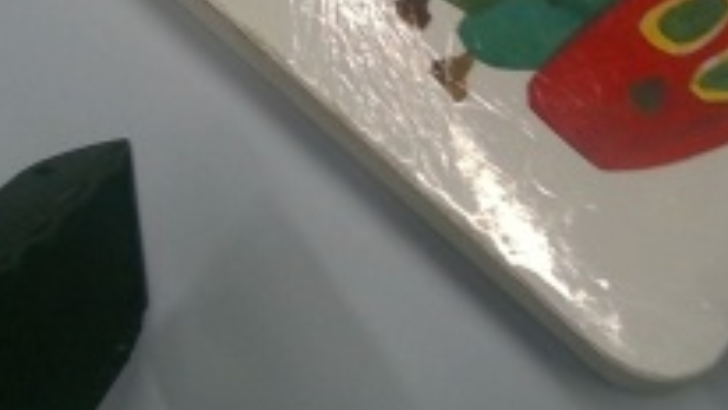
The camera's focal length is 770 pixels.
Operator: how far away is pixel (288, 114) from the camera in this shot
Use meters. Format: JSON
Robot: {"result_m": 0.126}
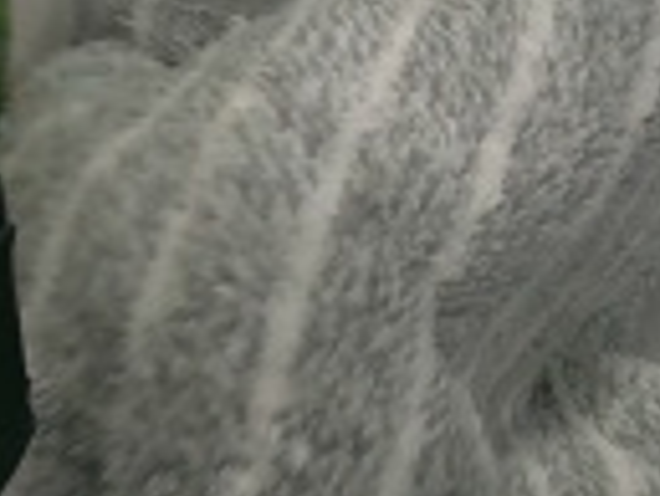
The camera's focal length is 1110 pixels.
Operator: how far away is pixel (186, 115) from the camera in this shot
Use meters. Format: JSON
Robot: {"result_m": 0.113}
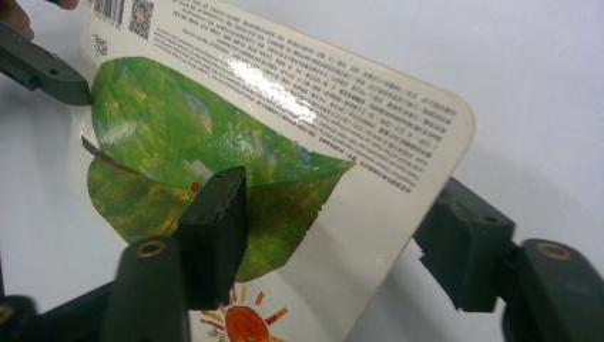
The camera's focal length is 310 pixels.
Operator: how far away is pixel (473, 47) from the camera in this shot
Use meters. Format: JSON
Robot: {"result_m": 0.170}
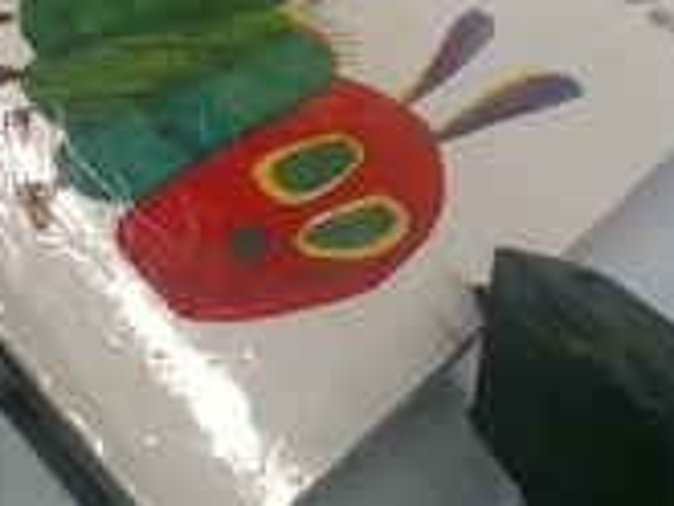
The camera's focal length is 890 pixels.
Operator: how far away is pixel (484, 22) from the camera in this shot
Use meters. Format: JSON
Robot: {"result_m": 0.119}
